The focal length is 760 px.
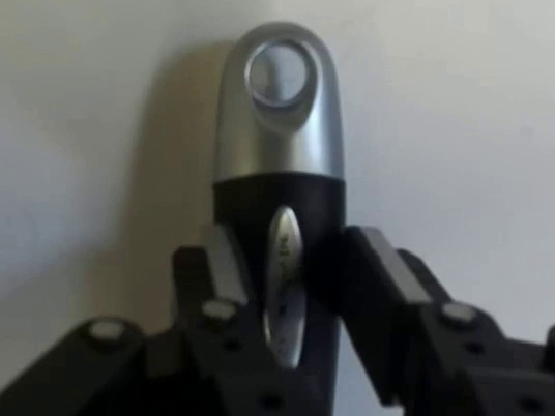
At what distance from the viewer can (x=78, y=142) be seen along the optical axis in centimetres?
19.2

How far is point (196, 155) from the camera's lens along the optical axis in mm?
196

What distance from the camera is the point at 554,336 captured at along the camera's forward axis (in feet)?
0.43

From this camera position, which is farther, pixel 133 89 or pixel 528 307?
pixel 528 307

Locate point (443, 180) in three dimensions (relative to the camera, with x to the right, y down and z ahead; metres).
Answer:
(0.041, -0.007, 0.204)

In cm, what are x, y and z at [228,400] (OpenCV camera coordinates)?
(-0.7, 2.5, 10.0)

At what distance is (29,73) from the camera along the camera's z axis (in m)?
0.19

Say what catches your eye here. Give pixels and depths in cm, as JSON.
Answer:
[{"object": "spoon", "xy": [282, 142], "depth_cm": 17.0}]

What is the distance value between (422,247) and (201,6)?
0.09 meters

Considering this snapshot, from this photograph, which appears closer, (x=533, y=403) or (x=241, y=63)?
(x=533, y=403)

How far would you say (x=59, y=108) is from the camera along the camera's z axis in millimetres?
190

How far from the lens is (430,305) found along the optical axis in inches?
5.38

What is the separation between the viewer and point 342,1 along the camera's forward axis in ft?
0.63

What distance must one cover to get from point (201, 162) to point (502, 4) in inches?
3.27

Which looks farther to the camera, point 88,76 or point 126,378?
point 88,76

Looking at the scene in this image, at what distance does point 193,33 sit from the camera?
7.47 inches

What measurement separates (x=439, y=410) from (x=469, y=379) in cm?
1.0

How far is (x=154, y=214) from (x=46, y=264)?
33 mm
